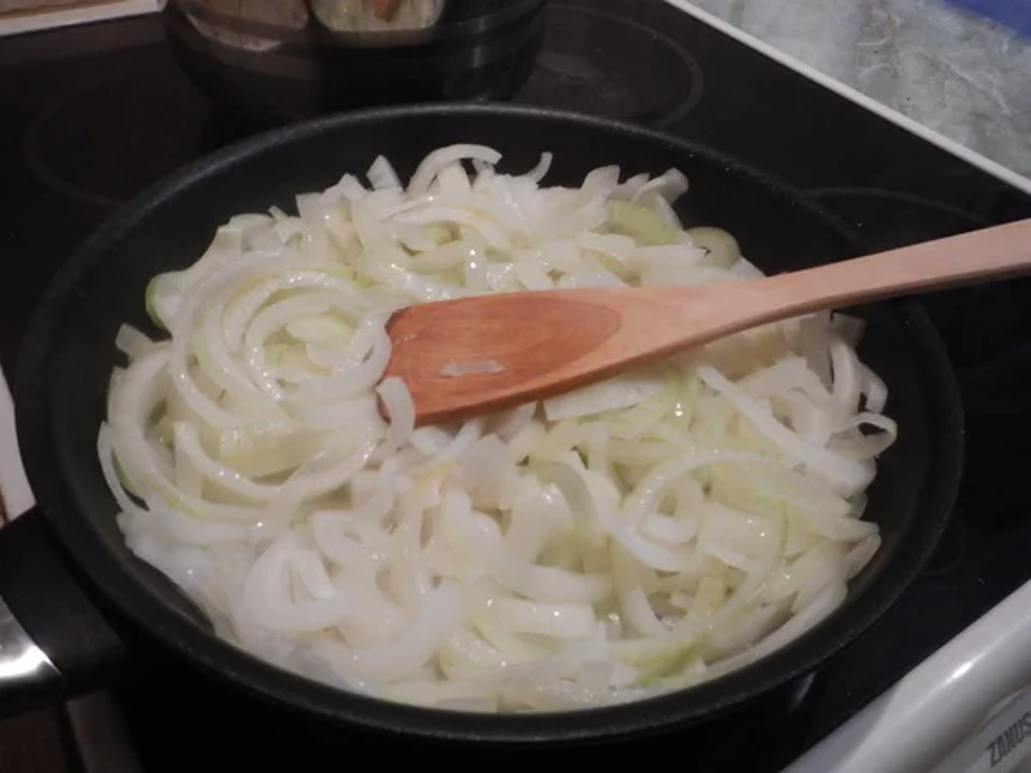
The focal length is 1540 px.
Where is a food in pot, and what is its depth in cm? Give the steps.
Location: (504, 495)
Edges: (112, 399), (861, 502)
Apparent span = sqrt((861 - 112)^2 + (502 - 399)^2) = 756 px
Real span: about 23.7 cm
Depth = focal length * real span / apparent span = 1540 * 23.7 / 756 = 48.3 cm
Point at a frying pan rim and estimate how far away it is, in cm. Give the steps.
Location: (413, 715)
Edges: (21, 433), (942, 529)
Apparent span = sqrt((942 - 21)^2 + (529 - 433)^2) = 926 px
Real span: about 24.0 cm
Depth = focal length * real span / apparent span = 1540 * 24.0 / 926 = 39.9 cm
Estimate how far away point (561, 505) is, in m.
0.466
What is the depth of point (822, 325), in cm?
53.4
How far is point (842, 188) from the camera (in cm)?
67.9
